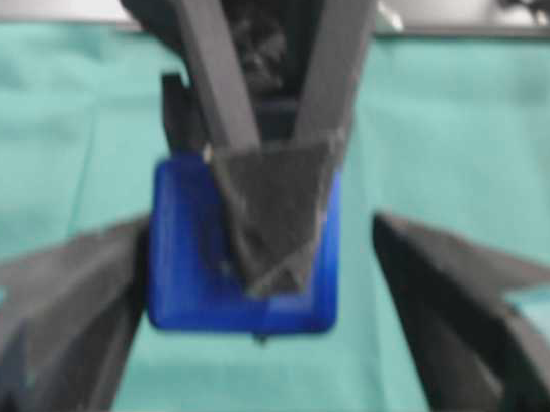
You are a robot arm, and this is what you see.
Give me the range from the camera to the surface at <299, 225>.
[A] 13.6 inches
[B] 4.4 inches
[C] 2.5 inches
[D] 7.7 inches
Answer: B
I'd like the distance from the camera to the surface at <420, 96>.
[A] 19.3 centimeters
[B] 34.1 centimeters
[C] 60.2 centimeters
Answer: C
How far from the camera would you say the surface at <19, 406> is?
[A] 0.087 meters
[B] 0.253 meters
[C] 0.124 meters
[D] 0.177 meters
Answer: A
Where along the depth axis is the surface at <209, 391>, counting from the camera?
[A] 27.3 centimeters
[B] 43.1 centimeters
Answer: B
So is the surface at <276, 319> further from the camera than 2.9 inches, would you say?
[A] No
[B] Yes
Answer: B
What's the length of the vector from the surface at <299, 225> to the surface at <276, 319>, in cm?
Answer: 2.3 centimeters
